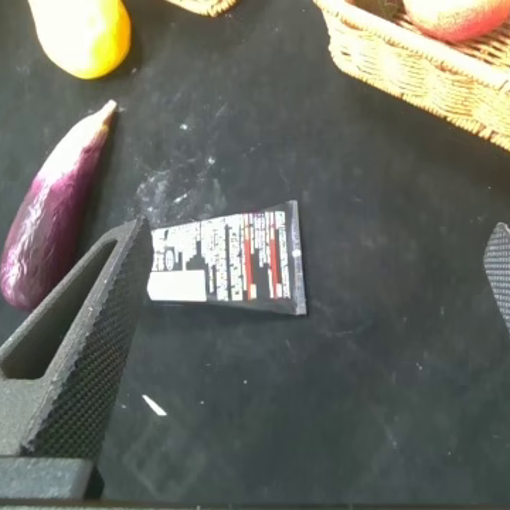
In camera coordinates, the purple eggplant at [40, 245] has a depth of 33.0 centimeters.
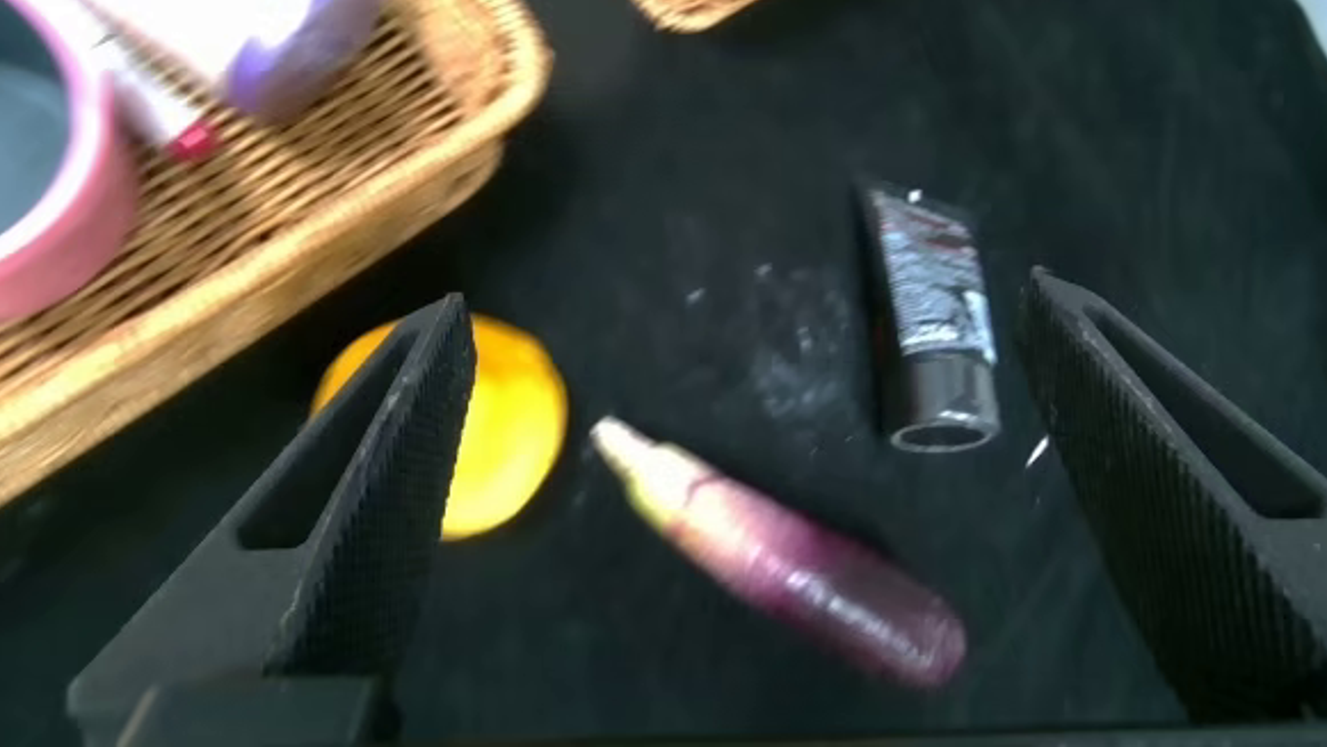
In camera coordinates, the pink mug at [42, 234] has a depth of 16.6 centimeters.
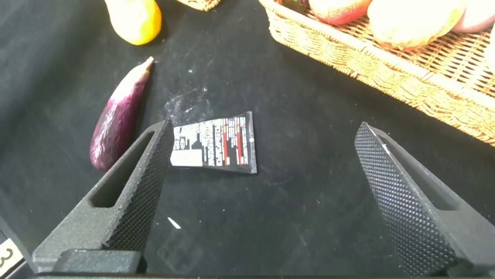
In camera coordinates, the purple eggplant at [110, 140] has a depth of 33.1 centimeters.
